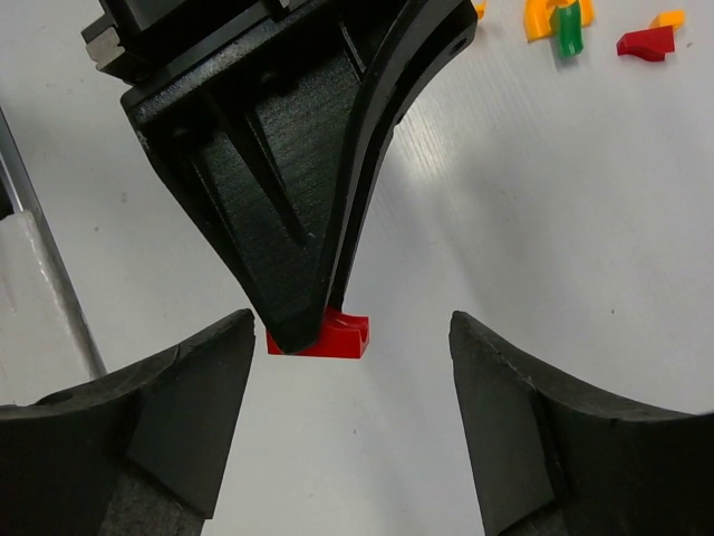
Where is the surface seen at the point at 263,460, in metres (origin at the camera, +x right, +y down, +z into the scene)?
(-0.088, 0.167, 0.375)

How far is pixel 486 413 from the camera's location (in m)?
0.105

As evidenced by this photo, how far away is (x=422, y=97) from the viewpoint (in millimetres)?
352

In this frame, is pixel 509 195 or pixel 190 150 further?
pixel 509 195

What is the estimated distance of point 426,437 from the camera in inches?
13.89

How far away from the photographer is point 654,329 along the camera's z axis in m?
0.325

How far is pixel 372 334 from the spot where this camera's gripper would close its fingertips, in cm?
21.4

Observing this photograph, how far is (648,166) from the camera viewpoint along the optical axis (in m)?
0.326

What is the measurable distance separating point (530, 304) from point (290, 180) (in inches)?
10.47

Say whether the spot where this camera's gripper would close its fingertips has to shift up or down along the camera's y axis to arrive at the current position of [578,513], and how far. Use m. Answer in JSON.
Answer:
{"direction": "down", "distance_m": 0.019}

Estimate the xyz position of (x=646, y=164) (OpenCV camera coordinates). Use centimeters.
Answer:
(21.1, -7.6, 32.6)

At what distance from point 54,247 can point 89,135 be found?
0.362 feet

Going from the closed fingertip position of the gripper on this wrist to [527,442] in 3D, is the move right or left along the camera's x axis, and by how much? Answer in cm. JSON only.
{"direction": "right", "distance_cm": 3.5}

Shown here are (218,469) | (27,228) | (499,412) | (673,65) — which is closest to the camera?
(499,412)

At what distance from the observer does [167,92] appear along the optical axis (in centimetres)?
11.3

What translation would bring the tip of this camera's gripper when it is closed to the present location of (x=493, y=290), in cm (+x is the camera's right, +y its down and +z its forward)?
(10.5, 0.1, 19.5)

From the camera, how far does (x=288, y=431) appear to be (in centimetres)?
37.1

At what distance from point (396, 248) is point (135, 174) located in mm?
246

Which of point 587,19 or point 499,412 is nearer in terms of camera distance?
point 499,412

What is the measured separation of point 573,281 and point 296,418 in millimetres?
250

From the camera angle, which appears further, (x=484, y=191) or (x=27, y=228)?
(x=27, y=228)

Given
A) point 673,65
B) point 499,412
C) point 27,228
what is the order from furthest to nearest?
point 27,228
point 673,65
point 499,412

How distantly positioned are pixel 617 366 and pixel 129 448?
34.8cm

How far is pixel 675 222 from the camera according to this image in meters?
0.323

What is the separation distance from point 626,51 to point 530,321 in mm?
214

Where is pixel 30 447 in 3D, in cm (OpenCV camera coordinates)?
(-4.1, 2.2, 5.3)

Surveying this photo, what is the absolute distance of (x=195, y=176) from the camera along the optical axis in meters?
0.128
